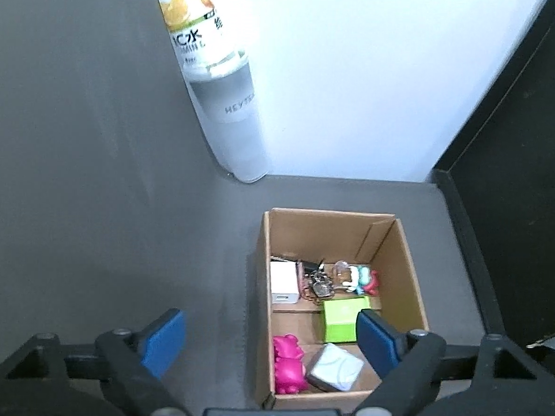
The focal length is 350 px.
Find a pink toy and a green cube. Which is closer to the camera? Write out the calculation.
Pink toy: pixel (288, 365), depth ≈ 30.5 cm
Green cube: pixel (343, 317), depth ≈ 34.0 cm
Compare the depths: 30.5 < 34.0
Closer: pink toy
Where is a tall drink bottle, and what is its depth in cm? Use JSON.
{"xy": [222, 106], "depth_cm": 34.4}
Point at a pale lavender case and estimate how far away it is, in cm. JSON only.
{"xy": [332, 371], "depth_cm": 30.5}
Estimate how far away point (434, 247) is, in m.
0.45
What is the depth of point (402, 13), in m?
0.31
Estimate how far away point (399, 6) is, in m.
0.30
